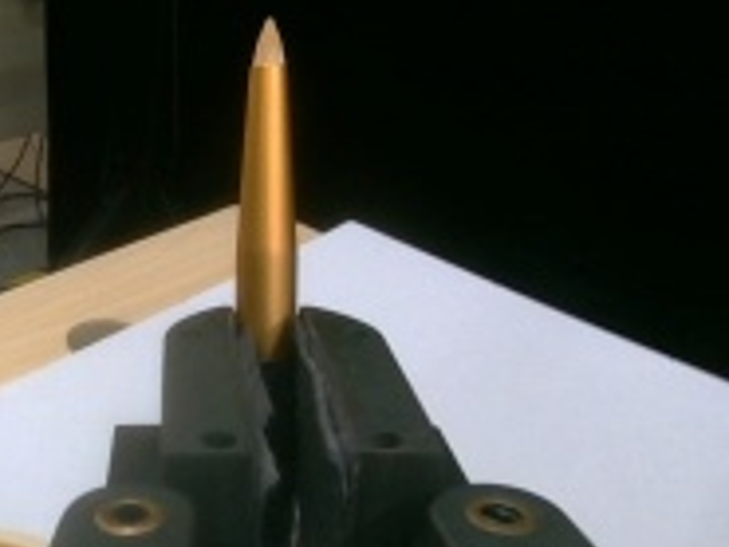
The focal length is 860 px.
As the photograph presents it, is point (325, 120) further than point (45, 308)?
Yes

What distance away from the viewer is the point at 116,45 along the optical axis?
4.479 ft

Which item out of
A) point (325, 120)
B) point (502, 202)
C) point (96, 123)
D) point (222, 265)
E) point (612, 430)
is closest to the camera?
point (612, 430)

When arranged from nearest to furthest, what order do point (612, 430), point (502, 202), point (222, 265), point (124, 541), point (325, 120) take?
point (124, 541) < point (612, 430) < point (222, 265) < point (502, 202) < point (325, 120)

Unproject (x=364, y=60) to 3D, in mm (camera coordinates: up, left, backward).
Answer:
(291, 5, -1215)

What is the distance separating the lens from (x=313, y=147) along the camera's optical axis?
131.7cm

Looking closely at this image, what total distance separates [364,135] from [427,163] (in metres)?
0.109

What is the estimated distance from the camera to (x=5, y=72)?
5.657ft

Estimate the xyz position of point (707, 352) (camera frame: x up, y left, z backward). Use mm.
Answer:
(-91, -374, -1047)

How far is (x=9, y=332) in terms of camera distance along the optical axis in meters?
0.494

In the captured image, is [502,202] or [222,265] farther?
[502,202]

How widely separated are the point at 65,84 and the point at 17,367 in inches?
38.72

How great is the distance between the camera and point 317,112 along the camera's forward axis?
129.4cm

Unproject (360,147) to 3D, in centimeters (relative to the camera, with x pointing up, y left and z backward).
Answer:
(17.9, 1.1, -125.9)

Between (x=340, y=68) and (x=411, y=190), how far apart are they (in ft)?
0.662

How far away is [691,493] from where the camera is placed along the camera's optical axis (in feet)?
1.561

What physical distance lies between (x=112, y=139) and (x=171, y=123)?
0.373ft

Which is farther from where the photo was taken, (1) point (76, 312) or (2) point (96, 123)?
(2) point (96, 123)

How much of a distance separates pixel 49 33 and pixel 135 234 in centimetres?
42.6

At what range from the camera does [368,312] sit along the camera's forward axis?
1.870 ft

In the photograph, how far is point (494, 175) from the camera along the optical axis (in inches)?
44.90

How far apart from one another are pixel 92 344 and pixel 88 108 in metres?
0.983

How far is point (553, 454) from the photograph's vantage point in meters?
0.480
